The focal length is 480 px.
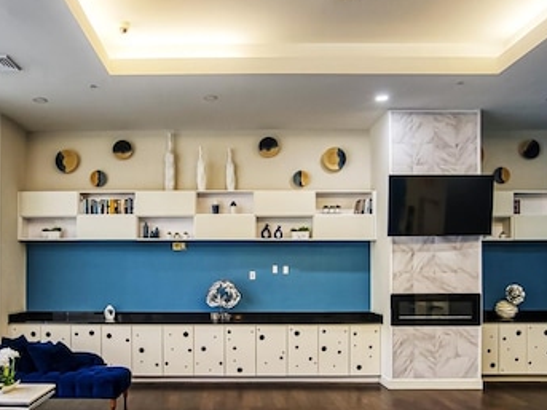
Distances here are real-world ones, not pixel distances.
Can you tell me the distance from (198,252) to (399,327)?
2801mm

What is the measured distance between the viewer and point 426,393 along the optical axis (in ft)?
18.4

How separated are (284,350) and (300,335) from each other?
0.27 m

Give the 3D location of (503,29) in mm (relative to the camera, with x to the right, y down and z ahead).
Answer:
(2204, -1671, 5042)

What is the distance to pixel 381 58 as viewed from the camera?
5014 mm

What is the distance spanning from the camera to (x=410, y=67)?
5020 millimetres

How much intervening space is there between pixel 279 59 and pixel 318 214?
2234 mm

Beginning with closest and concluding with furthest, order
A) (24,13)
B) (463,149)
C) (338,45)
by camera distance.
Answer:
(24,13) < (338,45) < (463,149)

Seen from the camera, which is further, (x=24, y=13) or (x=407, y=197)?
(x=407, y=197)

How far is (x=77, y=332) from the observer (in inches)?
226

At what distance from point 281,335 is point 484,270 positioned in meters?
3.03

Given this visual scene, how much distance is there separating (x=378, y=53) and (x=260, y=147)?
2.13 meters

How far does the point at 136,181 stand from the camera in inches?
260

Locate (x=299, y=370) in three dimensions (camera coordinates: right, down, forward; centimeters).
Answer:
(32, 213, 595)

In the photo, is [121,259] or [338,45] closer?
[338,45]

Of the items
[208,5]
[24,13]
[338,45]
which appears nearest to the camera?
[24,13]

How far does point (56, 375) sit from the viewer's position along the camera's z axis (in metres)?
4.28

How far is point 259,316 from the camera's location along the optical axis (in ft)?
20.4

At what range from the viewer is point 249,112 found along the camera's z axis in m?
6.00

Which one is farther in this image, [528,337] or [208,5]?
[528,337]

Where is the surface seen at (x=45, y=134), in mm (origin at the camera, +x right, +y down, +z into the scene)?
(-3234, -977, 6629)

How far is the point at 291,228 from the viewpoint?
656 cm

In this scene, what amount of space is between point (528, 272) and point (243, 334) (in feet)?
13.4
